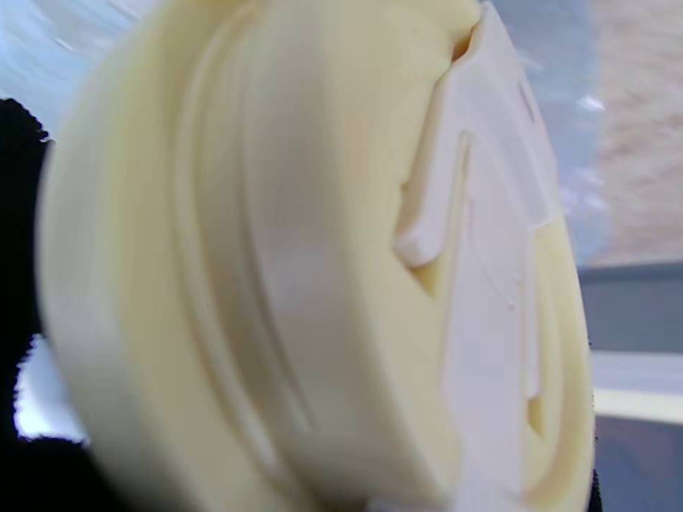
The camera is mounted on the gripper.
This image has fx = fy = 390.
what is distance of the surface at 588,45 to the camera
That's 16.3 cm.
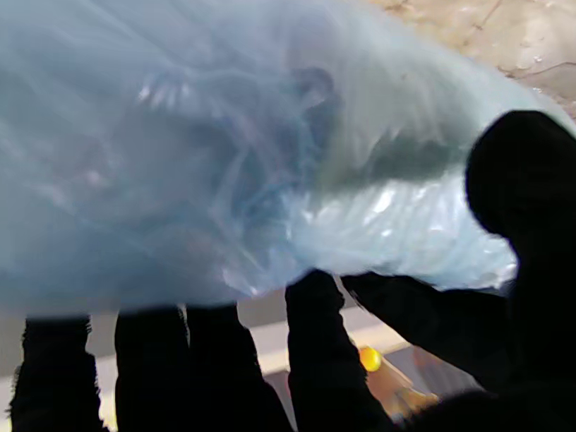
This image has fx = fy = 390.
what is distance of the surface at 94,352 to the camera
That's 35.4 cm.
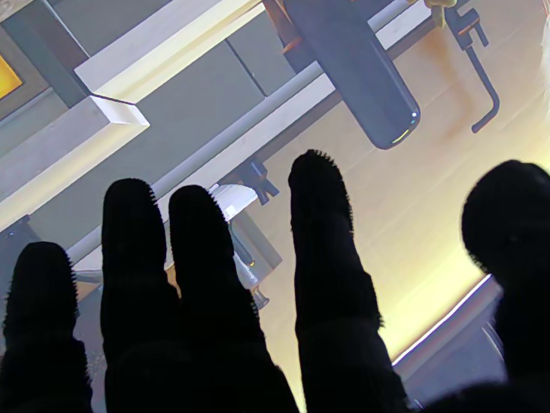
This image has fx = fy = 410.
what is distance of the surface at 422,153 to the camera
That's 58.8 cm.
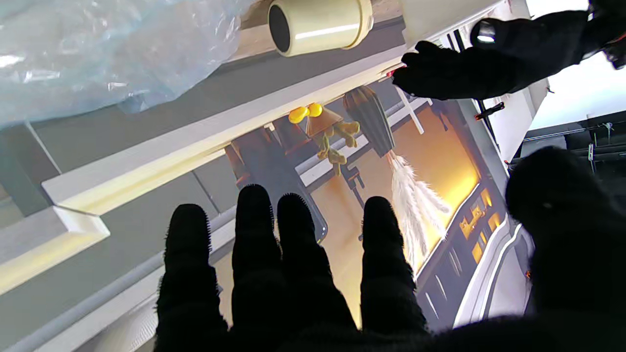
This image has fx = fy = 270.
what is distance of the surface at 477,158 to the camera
That's 100.7 cm.
